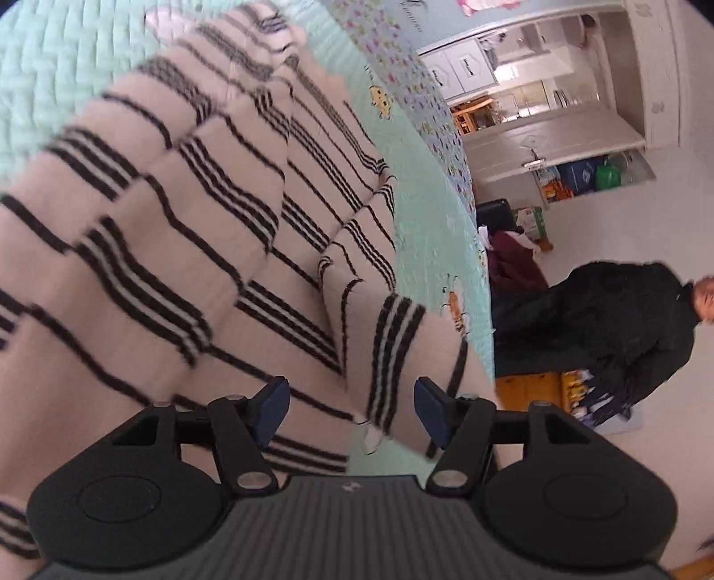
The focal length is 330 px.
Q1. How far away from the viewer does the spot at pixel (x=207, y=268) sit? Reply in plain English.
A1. It's roughly 17.6 cm from the lens.

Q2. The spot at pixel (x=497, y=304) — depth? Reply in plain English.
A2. The camera is 138.0 cm from the spot at pixel (x=497, y=304).

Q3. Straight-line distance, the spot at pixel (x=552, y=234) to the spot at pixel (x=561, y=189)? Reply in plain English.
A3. That's roughly 49.5 cm.

